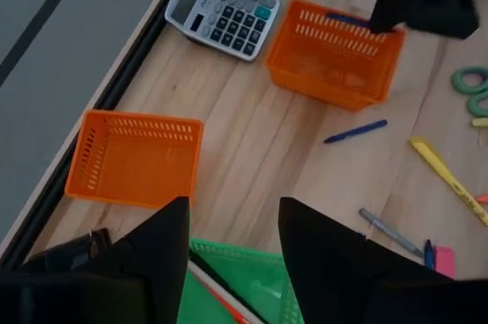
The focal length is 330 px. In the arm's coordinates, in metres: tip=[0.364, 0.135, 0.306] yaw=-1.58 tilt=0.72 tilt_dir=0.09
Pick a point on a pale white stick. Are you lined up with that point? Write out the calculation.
Pale white stick: at (204, 277)
Where the gripper would land if it went straight down: (241, 265)
Gap right in the image ≈ -0.044 m
Gap up in the image ≈ -0.014 m
Image right, in the arm's axes = (cos(yaw), sin(yaw)) = (cos(-1.58), sin(-1.58)) = (-0.009, -1.000)
Image up, in the arm's axes = (-sin(yaw), cos(yaw)) = (1.000, -0.009)
Move = gap right × image right + gap up × image up = -0.044 × (-0.009, -1.000) + (-0.014) × (1.000, -0.009) = (-0.014, 0.044) m
Goal = tip + move = (0.364, 0.135) + (-0.014, 0.044) = (0.350, 0.179) m
Distance to move = √((-0.014)² + 0.044²) = 0.046 m
Lined up (within 0.02 m)? 0.046 ≥ 0.02, so no
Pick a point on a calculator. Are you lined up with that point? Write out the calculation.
Calculator: at (220, 10)
Where the gripper would land if it went straight down: (241, 265)
Gap right in the image ≈ -0.019 m
Gap up in the image ≈ 0.357 m
Image right, in the arm's axes = (cos(yaw), sin(yaw)) = (cos(-1.58), sin(-1.58)) = (-0.009, -1.000)
Image up, in the arm's axes = (-sin(yaw), cos(yaw)) = (1.000, -0.009)
Move = gap right × image right + gap up × image up = -0.019 × (-0.009, -1.000) + 0.357 × (1.000, -0.009) = (0.357, 0.016) m
Goal = tip + move = (0.364, 0.135) + (0.357, 0.016) = (0.721, 0.151) m
Distance to move = √(0.357² + 0.016²) = 0.357 m
Lined up (within 0.02 m)? 0.357 ≥ 0.02, so no
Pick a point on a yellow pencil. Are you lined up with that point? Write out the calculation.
Yellow pencil: at (418, 144)
Where the gripper would land if it went straight down: (241, 265)
Gap right in the image ≈ 0.233 m
Gap up in the image ≈ 0.147 m
Image right, in the arm's axes = (cos(yaw), sin(yaw)) = (cos(-1.58), sin(-1.58)) = (-0.009, -1.000)
Image up, in the arm's axes = (-sin(yaw), cos(yaw)) = (1.000, -0.009)
Move = gap right × image right + gap up × image up = 0.233 × (-0.009, -1.000) + 0.147 × (1.000, -0.009) = (0.145, -0.234) m
Goal = tip + move = (0.364, 0.135) + (0.145, -0.234) = (0.509, -0.099) m
Distance to move = √(0.145² + (-0.234)²) = 0.275 m
Lined up (within 0.02 m)? 0.275 ≥ 0.02, so no
